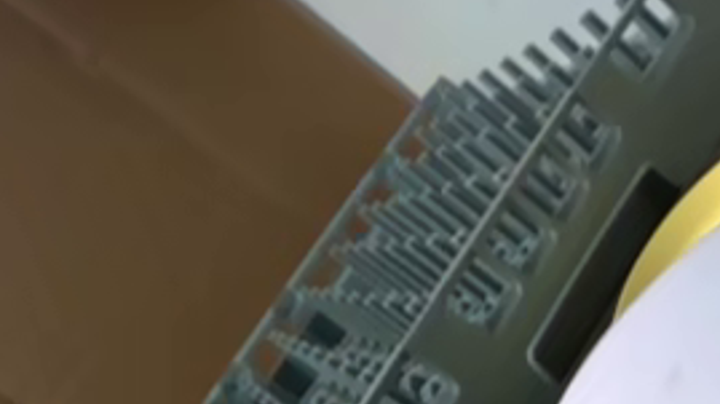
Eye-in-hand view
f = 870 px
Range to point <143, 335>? 112.0 cm
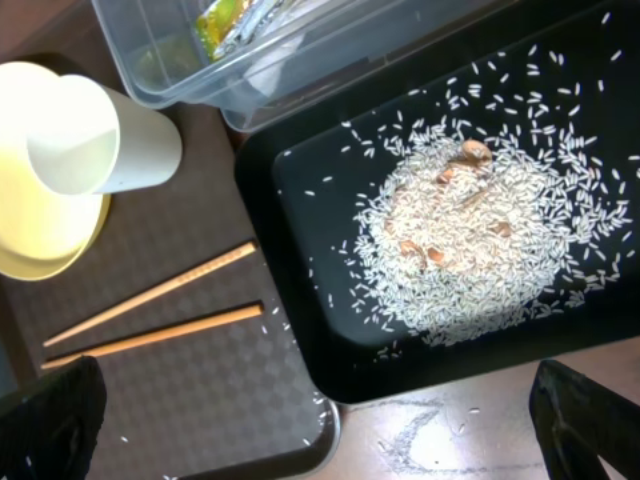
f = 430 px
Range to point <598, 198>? 25.8 cm
